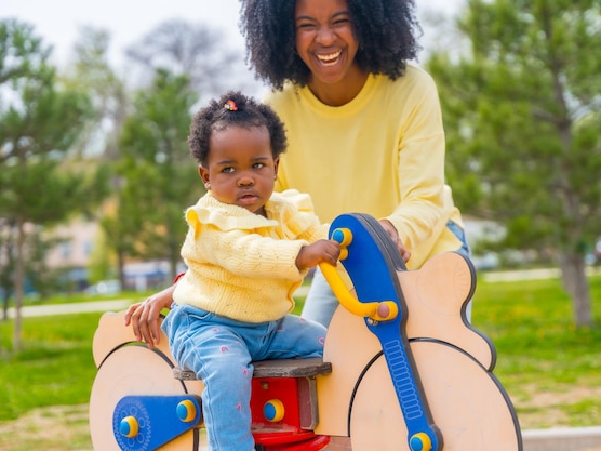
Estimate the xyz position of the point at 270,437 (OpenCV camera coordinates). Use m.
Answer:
(-0.08, 0.59, 2.40)

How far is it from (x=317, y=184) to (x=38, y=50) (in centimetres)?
728

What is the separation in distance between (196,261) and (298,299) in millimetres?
9857

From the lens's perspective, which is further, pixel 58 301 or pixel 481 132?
pixel 58 301

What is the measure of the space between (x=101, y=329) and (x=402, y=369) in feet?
4.03

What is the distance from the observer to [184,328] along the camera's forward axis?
2426 mm

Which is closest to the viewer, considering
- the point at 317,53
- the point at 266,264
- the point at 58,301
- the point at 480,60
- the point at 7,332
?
the point at 266,264

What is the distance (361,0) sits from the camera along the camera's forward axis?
2.62 meters

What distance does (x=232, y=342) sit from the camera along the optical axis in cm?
231

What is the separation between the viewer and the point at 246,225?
2.26 m

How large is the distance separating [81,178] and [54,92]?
3.17 ft

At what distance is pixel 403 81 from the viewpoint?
275 cm

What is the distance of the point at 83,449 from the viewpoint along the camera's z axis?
14.1ft

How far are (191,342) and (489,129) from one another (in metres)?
6.72

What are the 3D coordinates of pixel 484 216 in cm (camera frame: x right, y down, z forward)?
(192, -9, 902)

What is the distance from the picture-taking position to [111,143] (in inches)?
1098

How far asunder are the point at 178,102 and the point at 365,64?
29.6ft

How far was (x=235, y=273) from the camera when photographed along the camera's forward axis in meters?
2.25

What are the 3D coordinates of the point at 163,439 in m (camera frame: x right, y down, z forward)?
(-0.42, 0.66, 2.69)

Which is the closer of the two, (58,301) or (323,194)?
(323,194)

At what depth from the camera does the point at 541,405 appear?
17.0 ft

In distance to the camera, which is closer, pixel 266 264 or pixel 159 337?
pixel 266 264

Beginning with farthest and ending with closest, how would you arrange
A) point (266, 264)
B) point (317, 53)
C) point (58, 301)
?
point (58, 301)
point (317, 53)
point (266, 264)
